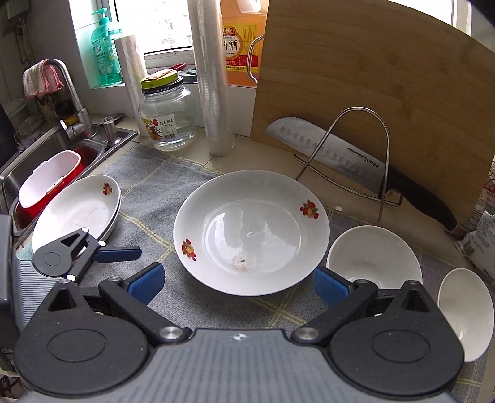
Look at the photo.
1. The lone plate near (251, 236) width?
That'd be about 7.0 in.
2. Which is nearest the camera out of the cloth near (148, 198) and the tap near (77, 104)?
Should be the cloth.
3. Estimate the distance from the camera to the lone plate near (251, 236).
Close to 11.1 in.
